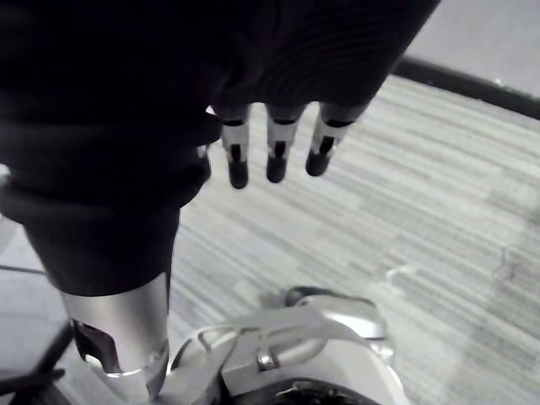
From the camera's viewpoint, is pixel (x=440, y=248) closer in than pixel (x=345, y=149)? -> Yes
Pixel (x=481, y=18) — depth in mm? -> 465 mm
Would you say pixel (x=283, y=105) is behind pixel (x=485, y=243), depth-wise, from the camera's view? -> No
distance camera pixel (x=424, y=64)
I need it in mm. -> 614 mm
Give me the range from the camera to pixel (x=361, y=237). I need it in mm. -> 581 mm
